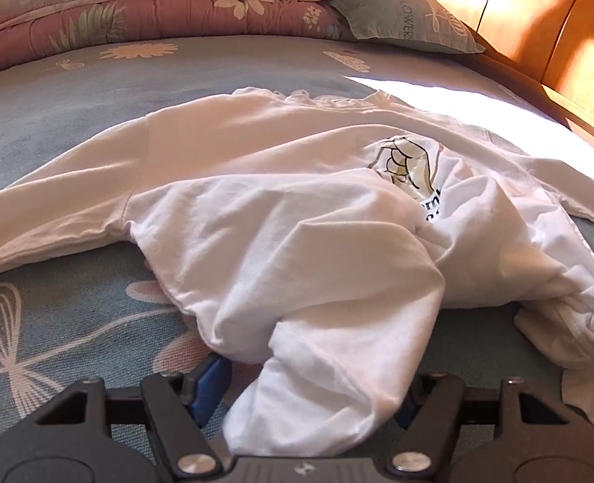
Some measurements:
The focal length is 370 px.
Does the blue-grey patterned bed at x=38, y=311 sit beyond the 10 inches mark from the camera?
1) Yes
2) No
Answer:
2
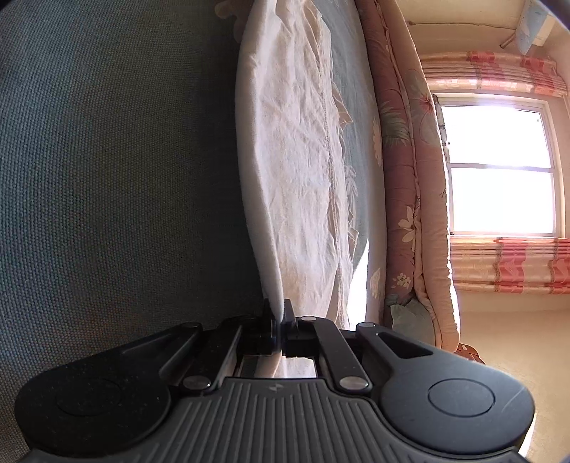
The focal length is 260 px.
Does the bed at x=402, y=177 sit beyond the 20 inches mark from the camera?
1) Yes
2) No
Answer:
1
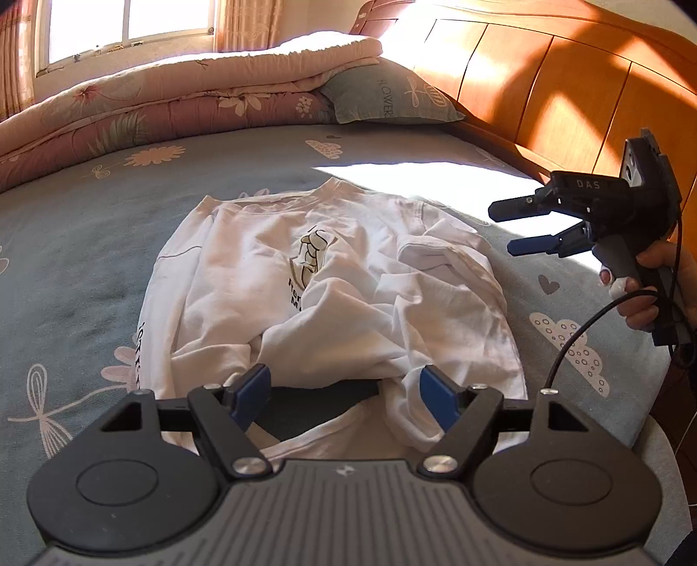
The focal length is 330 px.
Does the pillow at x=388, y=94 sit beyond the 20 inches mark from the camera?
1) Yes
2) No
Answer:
1
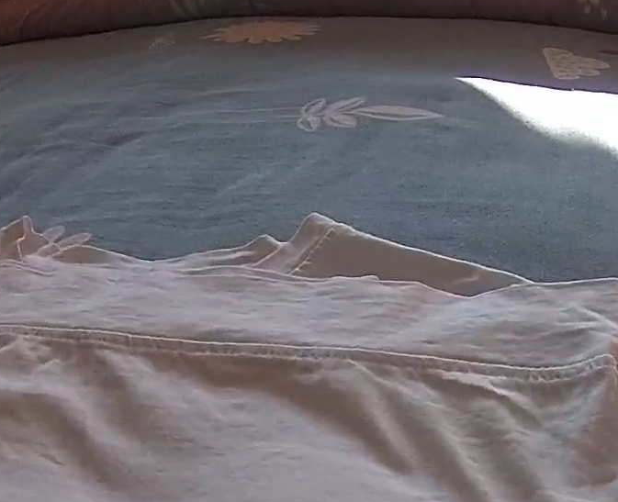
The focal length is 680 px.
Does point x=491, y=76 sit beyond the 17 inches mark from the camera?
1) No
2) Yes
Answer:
2
